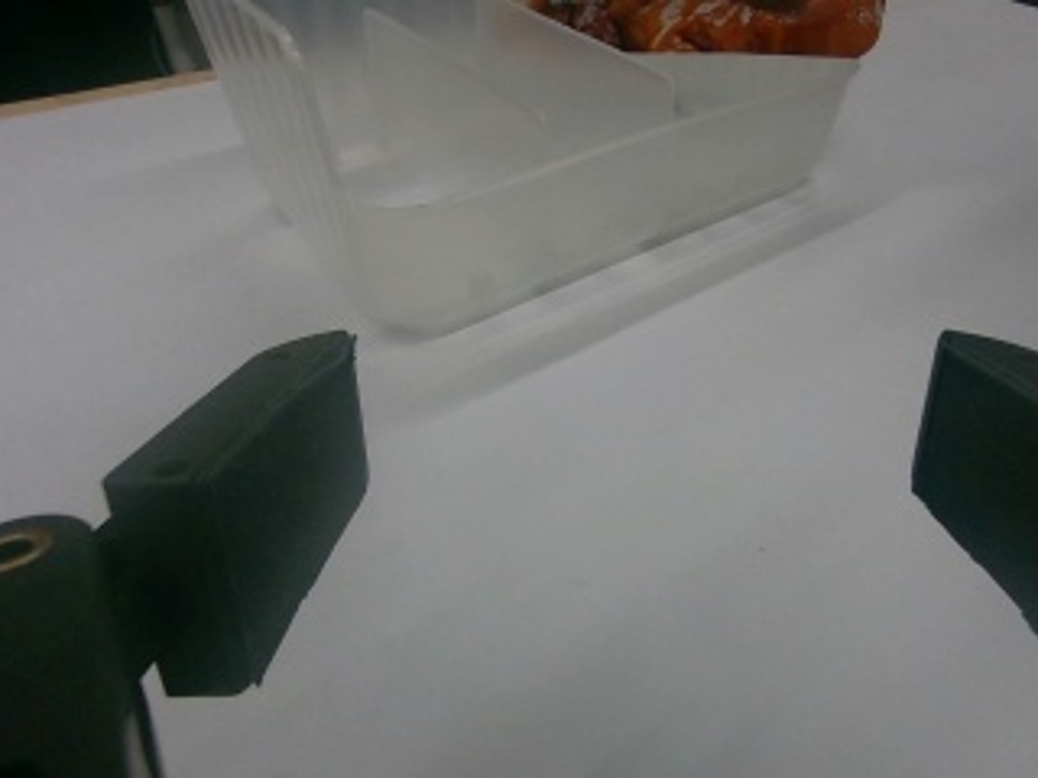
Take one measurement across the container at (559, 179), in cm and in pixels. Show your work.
Physical size: about 23.0 cm
Edges: (257, 166), (812, 166)
Size in the image = 812 - 257 = 555 px
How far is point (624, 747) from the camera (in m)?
0.14
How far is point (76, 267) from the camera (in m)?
0.26
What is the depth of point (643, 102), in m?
0.28
